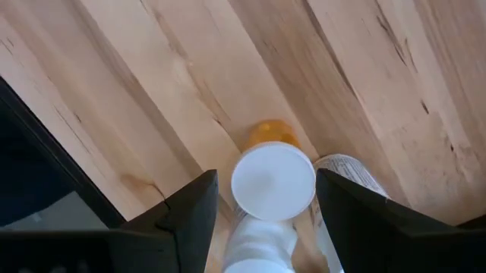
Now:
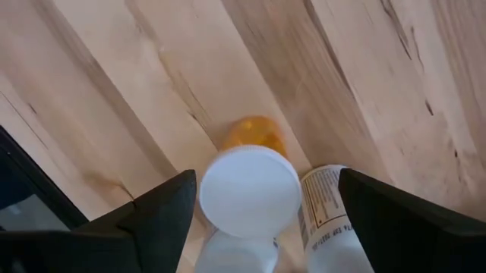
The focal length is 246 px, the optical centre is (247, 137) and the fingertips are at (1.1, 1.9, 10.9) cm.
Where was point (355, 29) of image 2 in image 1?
[356, 41]
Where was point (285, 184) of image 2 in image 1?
[302, 173]
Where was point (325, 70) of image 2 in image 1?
[331, 76]
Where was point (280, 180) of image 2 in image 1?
[297, 170]
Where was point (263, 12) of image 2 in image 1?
[276, 29]
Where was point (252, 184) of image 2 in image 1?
[275, 173]
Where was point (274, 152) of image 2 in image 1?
[291, 146]
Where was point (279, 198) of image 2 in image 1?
[298, 183]
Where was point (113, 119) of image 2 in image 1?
[148, 127]
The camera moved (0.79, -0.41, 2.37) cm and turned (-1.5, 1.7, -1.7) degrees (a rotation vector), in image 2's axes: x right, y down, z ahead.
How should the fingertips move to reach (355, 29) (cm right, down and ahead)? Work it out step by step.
Match in image 1: (356, 41)
Lens distortion: small
Without the rotation = (356, 41) rotated by (1.5, -1.7, 1.7) degrees = (351, 38)
Shift in y = 38 - 29 = 9 px, too small to triangulate
Depth by eye ~ 13.9 cm
Right of the camera = (x - centre x) * depth / focal length = (355 - 247) * 13.9 / 246 = 6.1 cm
Down from the camera = (y - centre y) * depth / focal length = (29 - 137) * 13.9 / 246 = -6.1 cm
Offset = (right, down, depth) - fingertips = (6.1, -6.1, 13.9) - (1.1, 1.9, 10.9) = (5.0, -8.0, 3.0) cm
Between the fingers? no
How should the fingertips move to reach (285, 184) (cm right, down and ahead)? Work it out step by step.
Match in image 1: (302, 173)
Lens distortion: small
Without the rotation = (302, 173) rotated by (1.5, -1.7, 1.7) degrees = (293, 168)
Shift in y = 168 - 184 = -16 px
Pixels from centre = 168 - 137 = 31 px
Depth = (focal length * move down - pixels from centre * move ahead) / shift = (246 * (-0.41) - 31 * 2.37) / (-16) = (-100.86 - 73.47) / (-16) = -174.33 / (-16) = 10.9 cm
Right of the camera = (x - centre x) * depth / focal length = (285 - 247) * 10.9 / 246 = 1.7 cm
Down from the camera = (y - centre y) * depth / focal length = (184 - 137) * 10.9 / 246 = 2.1 cm
Offset = (right, down, depth) - fingertips = (1.7, 2.1, 10.9) - (1.1, 1.9, 10.9) = (0.6, 0.2, 0.0) cm
Between the fingers? yes
